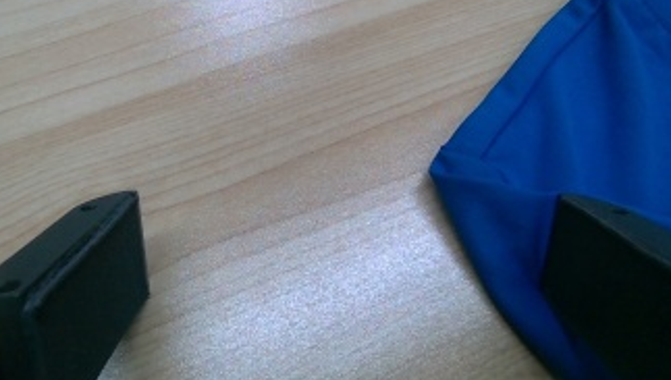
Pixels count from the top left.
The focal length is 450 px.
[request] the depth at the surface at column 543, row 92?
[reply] Roughly 4.9 inches from the viewpoint.
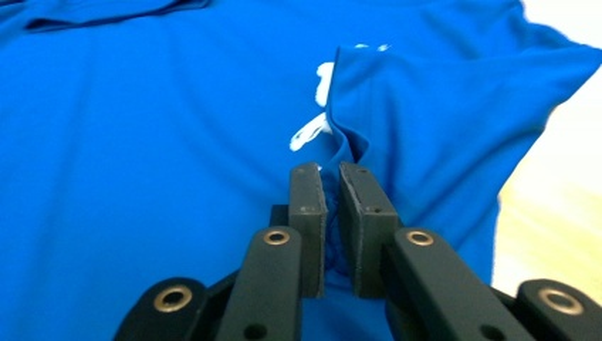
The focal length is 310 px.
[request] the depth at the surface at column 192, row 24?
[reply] Roughly 7.3 inches from the viewpoint.
